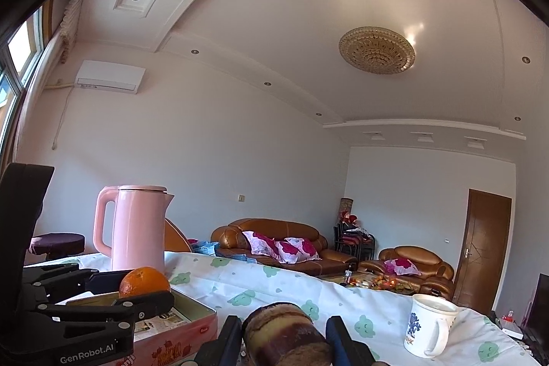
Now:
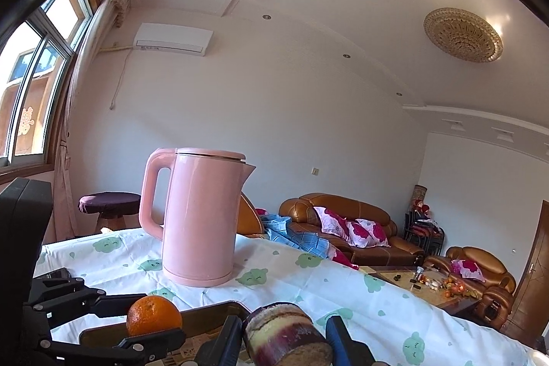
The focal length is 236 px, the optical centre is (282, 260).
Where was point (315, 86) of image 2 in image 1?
[238, 116]
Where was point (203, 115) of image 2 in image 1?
[135, 153]
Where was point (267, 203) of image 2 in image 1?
[199, 234]
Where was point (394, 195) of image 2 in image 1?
[321, 210]
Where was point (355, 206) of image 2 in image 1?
[282, 226]
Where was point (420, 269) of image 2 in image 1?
[348, 273]
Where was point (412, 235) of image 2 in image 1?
[342, 246]
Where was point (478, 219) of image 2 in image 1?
[406, 219]
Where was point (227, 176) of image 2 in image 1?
[154, 206]
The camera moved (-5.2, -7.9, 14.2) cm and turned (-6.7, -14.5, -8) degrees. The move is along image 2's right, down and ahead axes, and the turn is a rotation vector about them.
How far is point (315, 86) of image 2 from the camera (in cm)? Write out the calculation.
Same point in image 1: (238, 116)
Lens distortion: too large to triangulate
Depth ≈ 236.9 cm
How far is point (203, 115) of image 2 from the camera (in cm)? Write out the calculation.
Same point in image 1: (135, 153)
Lens distortion: too large to triangulate
Depth ≈ 199.5 cm
